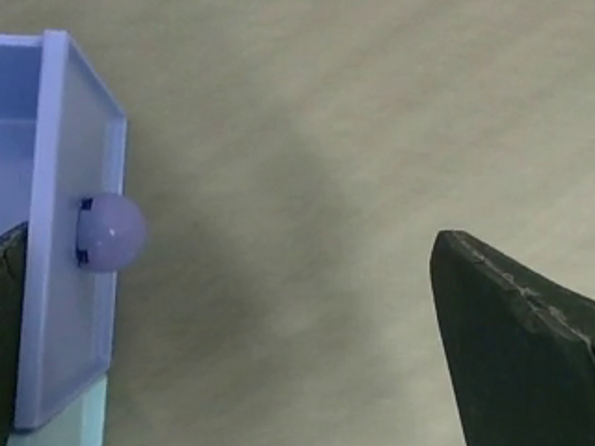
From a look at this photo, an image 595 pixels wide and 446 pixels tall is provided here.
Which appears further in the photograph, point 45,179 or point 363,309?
point 363,309

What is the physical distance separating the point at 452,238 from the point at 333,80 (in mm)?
88

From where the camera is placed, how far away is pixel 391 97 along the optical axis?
8.46 inches

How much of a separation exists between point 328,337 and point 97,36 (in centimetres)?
11.0

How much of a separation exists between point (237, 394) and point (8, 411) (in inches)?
3.45

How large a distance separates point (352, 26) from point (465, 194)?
0.195 feet

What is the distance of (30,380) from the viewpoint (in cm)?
13.2

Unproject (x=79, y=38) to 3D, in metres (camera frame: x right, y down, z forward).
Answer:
(-0.065, -0.055, 0.209)

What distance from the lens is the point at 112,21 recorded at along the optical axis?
0.688 feet

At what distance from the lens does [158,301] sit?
208 millimetres

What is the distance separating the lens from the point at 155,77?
0.689 feet

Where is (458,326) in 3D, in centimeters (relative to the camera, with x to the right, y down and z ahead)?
(2.9, 1.8, 13.7)

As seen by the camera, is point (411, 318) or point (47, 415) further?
point (411, 318)

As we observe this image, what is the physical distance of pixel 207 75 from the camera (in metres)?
0.211

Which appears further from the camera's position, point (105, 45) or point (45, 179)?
point (105, 45)

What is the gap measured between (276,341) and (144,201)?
5.5 centimetres

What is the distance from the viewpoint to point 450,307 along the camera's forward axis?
0.142 m

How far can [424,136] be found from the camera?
8.47 inches

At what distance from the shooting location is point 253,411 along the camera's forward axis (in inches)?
8.23

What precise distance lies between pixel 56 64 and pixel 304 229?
97mm

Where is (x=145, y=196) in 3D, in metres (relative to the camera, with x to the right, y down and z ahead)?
(-0.044, -0.008, 0.209)
